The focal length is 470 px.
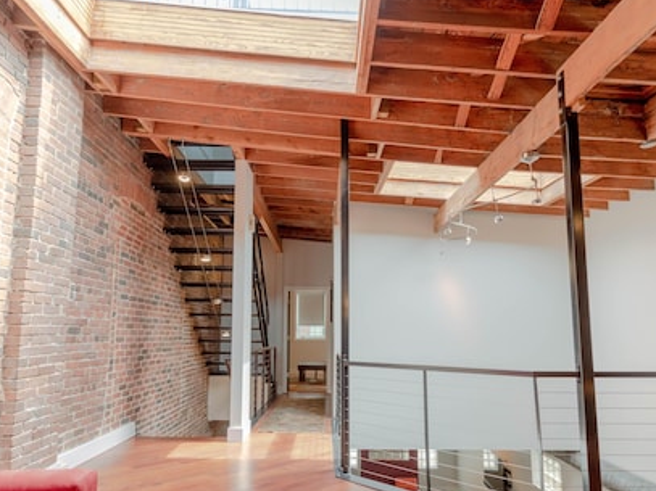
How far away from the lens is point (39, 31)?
3233mm

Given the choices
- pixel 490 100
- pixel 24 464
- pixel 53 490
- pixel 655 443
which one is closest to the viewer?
pixel 53 490

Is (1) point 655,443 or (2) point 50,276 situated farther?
(1) point 655,443

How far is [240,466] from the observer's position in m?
3.80

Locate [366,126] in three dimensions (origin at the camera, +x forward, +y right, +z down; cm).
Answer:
(439, 36, -108)

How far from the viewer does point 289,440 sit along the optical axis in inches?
189

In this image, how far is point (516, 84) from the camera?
11.9 feet

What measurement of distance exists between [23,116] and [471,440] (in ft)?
19.9

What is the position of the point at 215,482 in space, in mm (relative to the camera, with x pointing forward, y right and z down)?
(3380, -834, 1758)

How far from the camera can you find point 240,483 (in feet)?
11.0

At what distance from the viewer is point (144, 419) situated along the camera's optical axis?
16.9 ft

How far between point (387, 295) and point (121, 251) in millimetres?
3404

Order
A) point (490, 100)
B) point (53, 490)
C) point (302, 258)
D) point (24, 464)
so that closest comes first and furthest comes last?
point (53, 490) → point (24, 464) → point (490, 100) → point (302, 258)

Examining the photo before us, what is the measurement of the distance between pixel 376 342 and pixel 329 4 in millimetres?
4157

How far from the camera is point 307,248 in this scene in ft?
32.1

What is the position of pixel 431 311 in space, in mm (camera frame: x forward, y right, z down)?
(6463, 1437, 933)

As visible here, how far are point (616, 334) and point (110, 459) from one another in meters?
6.00

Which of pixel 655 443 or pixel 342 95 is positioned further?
pixel 655 443

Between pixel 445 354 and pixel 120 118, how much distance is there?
15.9ft

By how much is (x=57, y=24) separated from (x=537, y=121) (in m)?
3.39

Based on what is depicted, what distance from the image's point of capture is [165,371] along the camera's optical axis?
5760 millimetres

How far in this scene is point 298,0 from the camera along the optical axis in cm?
381

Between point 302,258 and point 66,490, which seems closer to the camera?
point 66,490
